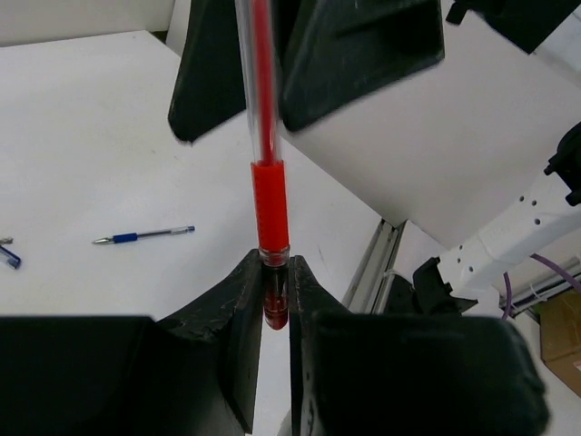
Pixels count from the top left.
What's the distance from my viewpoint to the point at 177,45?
About 0.875m
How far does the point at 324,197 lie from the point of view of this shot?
About 0.744m
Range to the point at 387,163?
About 0.792m
